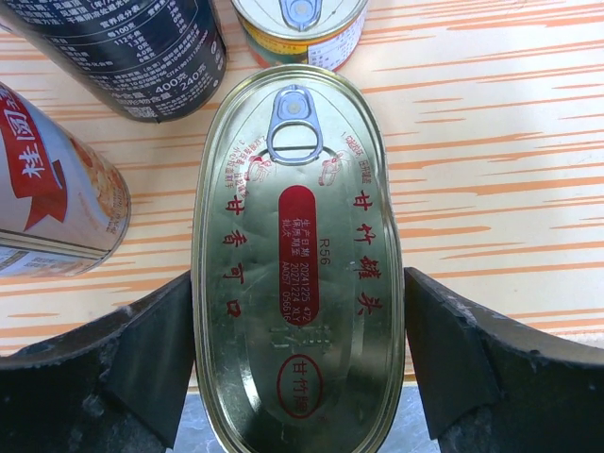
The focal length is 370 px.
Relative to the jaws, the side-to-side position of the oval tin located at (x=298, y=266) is 1 mm to the left.
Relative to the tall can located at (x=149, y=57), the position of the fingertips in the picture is lower.
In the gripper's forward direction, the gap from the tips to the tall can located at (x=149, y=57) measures 53 mm.
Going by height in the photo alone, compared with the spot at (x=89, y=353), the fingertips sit higher.
